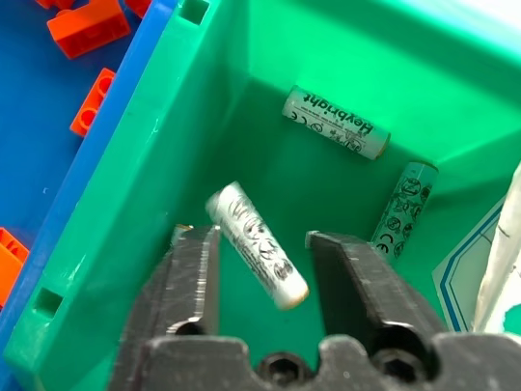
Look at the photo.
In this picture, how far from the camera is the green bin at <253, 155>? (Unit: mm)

188 mm

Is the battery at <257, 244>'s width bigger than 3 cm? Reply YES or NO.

NO

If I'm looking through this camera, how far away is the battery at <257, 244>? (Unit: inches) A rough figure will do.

5 in

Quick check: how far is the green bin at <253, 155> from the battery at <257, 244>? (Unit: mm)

69 mm

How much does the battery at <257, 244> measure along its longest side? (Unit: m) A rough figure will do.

0.05 m

